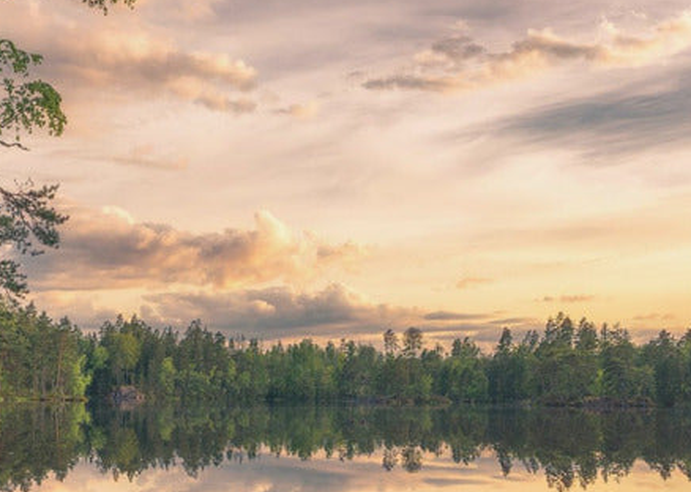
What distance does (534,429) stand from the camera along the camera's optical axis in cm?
6684

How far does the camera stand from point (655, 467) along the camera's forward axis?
32313 mm

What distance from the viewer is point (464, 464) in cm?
3453

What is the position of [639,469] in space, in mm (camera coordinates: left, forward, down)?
(-10839, 31684, 8270)

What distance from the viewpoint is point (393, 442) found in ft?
165

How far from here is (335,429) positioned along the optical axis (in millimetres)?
67223

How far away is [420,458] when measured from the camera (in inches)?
1489

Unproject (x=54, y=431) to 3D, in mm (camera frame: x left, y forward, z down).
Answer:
(20702, 60741, 13242)

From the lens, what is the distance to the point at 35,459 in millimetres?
36190

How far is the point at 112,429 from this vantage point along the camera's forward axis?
67953mm

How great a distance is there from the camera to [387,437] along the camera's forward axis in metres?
55.7

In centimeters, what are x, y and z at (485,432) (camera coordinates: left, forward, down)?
(-1020, 6288, 1376)
